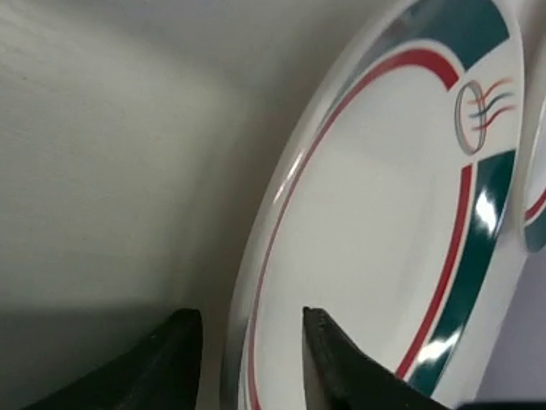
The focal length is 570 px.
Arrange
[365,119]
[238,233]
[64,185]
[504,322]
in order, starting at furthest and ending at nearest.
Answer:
1. [504,322]
2. [365,119]
3. [238,233]
4. [64,185]

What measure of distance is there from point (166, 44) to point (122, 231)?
0.039 metres

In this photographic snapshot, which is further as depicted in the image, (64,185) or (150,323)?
(150,323)

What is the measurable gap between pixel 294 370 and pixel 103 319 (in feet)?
0.286

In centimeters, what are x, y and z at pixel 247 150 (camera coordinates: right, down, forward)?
(-0.6, -1.3, 14.4)

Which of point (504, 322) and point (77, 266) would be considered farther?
point (504, 322)

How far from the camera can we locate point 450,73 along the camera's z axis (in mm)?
202

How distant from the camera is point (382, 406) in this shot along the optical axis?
0.080 metres

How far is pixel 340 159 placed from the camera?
0.171 m

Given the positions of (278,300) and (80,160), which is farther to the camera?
(278,300)

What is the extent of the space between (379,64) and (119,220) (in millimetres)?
88

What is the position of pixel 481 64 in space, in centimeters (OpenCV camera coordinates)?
(7.6, -5.1, 21.3)

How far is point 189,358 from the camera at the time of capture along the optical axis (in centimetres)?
12.9

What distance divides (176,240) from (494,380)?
18.08 inches

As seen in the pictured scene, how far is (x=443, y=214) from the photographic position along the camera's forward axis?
24.9 cm

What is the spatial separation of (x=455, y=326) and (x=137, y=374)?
0.218m

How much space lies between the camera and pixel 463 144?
0.239 metres

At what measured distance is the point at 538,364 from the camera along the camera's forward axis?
488 mm

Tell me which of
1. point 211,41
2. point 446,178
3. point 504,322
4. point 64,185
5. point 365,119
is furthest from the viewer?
point 504,322

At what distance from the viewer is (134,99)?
11.2cm

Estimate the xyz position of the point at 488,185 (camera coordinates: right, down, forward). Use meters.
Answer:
(0.100, -0.009, 0.265)

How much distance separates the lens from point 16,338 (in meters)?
0.104
